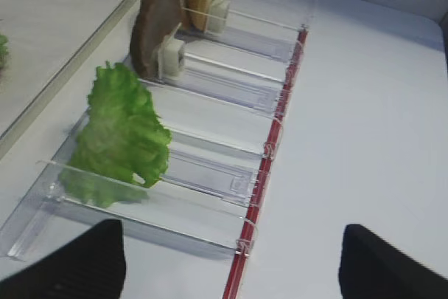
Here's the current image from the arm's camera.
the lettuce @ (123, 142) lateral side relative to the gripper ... left
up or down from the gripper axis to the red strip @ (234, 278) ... down
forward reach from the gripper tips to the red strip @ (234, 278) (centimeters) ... 12.8
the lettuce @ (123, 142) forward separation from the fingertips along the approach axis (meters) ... 0.164
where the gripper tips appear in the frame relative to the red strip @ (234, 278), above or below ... above
